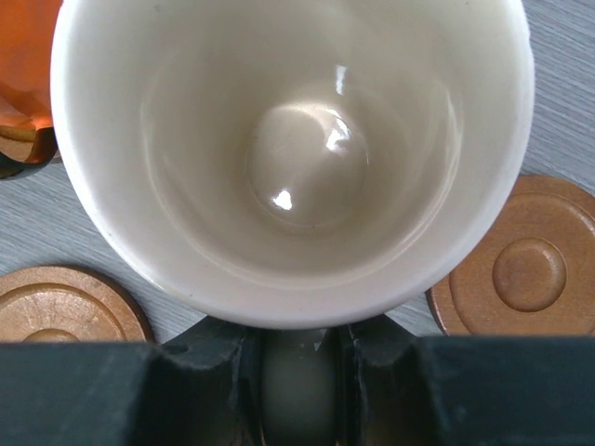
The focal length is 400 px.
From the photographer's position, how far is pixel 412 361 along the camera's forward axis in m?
0.04

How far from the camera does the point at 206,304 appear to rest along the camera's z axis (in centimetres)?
7.8

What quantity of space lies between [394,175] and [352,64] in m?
0.04

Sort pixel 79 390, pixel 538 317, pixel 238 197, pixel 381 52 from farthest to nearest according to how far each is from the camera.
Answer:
1. pixel 538 317
2. pixel 238 197
3. pixel 381 52
4. pixel 79 390

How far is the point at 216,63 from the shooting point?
11.6 centimetres

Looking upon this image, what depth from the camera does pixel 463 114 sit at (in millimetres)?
90

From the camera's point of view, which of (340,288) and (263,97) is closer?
(340,288)

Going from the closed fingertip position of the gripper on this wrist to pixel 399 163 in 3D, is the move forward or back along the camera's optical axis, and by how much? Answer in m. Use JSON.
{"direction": "back", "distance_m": 0.025}

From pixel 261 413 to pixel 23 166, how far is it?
0.14 metres

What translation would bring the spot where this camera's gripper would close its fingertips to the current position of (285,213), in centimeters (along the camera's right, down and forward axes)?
(-0.6, -2.4, 0.7)

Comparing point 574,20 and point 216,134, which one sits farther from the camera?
point 574,20

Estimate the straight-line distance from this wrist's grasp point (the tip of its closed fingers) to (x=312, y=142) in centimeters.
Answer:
5.1

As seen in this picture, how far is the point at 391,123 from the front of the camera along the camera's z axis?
0.13 metres

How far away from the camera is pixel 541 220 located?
0.701 ft

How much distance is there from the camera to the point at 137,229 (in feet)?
0.27

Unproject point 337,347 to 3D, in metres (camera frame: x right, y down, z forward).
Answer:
(0.009, 0.029, 0.093)

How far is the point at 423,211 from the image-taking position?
93 millimetres

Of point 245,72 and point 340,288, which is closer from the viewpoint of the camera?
point 340,288

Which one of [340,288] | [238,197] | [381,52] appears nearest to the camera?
[340,288]

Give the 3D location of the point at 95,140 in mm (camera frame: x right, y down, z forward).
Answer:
(-40, -16, 81)

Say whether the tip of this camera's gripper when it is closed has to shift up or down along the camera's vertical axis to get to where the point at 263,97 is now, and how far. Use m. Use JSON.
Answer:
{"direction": "up", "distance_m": 0.065}

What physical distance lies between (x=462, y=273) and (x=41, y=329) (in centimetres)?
22.9

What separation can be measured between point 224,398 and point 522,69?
0.08 metres

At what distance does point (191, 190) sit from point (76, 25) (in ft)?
0.15

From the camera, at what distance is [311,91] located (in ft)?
0.48

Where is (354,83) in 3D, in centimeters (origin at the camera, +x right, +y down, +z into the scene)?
(1.9, -4.7, 13.4)

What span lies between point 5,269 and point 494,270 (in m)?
0.27
